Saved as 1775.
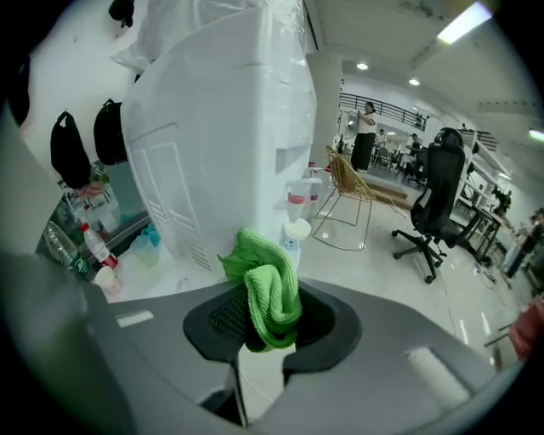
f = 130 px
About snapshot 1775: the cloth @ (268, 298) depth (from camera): 0.080 m
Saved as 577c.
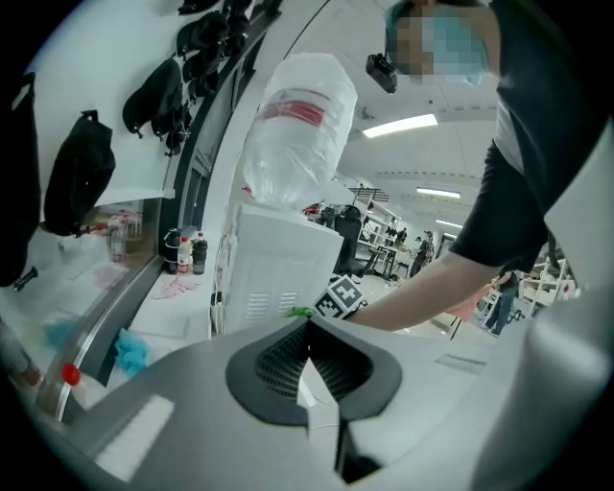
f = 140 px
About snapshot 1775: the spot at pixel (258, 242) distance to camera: 0.103 m
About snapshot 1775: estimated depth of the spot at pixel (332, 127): 1.220 m
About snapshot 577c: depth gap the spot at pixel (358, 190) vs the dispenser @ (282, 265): 4.488 m
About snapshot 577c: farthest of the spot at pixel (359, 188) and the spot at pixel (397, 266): the spot at pixel (359, 188)
